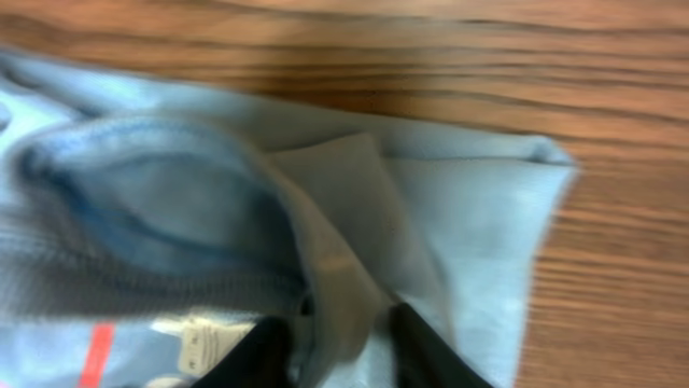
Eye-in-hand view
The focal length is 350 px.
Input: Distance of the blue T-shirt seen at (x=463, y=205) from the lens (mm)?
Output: Close to 112 millimetres.
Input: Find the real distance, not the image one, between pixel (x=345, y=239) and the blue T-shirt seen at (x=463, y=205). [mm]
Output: 40 millimetres
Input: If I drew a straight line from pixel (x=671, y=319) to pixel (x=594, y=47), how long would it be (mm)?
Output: About 108 millimetres, straight-line.
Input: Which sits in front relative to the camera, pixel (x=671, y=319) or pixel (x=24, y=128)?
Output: Pixel (x=24, y=128) is the nearer one.
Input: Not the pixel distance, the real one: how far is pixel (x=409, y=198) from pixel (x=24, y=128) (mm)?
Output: Estimated: 126 millimetres.
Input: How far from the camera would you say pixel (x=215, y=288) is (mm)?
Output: It's about 115 millimetres away.
